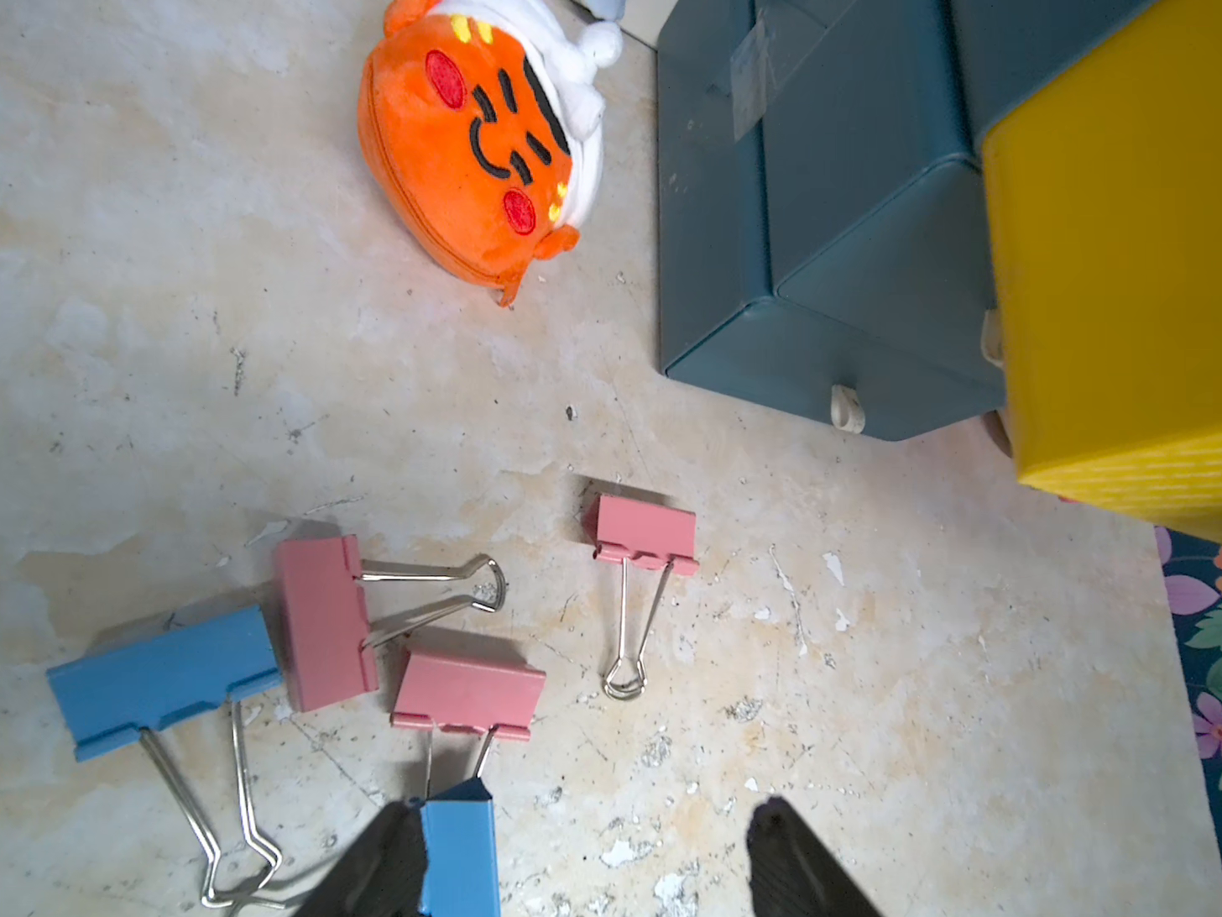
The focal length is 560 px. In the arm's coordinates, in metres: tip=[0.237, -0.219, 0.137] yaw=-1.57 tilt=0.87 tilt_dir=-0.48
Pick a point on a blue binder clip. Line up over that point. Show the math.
Blue binder clip: pixel (461, 872)
Going straight down, the gripper lands at: (427, 748)
Error right in the image ≈ 0.009 m
Error up in the image ≈ -0.035 m
Image right, in the arm's axes = (cos(yaw), sin(yaw)) = (cos(-1.57), sin(-1.57)) = (0.001, -1.000)
Image up, in the arm's axes = (-sin(yaw), cos(yaw)) = (1.000, 0.001)
Move = error right × image right + error up × image up = 0.009 × (0.001, -1.000) + (-0.035) × (1.000, 0.001) = (-0.035, -0.009) m
New position = tip + move = (0.237, -0.219) + (-0.035, -0.009) = (0.202, -0.228) m
Length of the move = √((-0.035)² + (-0.009)²) = 0.036 m
Lined up already (within 0.02 m)? 0.036 ≥ 0.02, so no
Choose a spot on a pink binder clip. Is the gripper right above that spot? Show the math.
Pink binder clip: pixel (469, 694)
Going straight down, the gripper lands at: (427, 748)
Error right in the image ≈ 0.010 m
Error up in the image ≈ 0.017 m
Image right, in the arm's axes = (cos(yaw), sin(yaw)) = (cos(-1.57), sin(-1.57)) = (0.001, -1.000)
Image up, in the arm's axes = (-sin(yaw), cos(yaw)) = (1.000, 0.001)
Move = error right × image right + error up × image up = 0.010 × (0.001, -1.000) + 0.017 × (1.000, 0.001) = (0.017, -0.010) m
New position = tip + move = (0.237, -0.219) + (0.017, -0.010) = (0.254, -0.229) m
Length of the move = √(0.017² + (-0.010)²) = 0.01972 m
Lined up (within 0.02 m)? 0.01972 < 0.02, so yes
